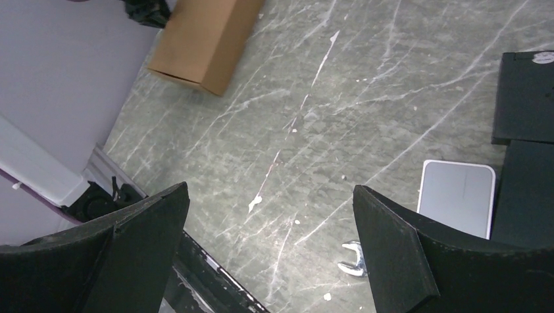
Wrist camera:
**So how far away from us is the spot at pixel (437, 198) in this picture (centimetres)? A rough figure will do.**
31 cm

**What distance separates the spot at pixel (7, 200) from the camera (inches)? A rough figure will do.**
26 in

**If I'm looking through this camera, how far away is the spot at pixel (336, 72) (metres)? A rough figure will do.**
0.44 m

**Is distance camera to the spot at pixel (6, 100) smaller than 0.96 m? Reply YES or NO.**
YES

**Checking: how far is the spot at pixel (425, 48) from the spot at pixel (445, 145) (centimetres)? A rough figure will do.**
14 cm

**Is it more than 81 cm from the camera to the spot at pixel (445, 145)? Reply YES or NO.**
NO

